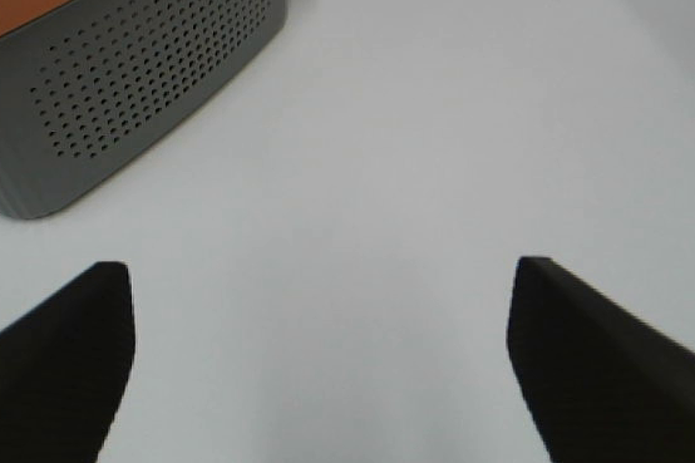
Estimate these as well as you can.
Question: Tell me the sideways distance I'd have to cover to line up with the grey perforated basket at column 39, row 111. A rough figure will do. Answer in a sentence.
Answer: It's 0.18m to the left.

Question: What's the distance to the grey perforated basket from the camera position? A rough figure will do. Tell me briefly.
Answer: Roughly 0.40m.

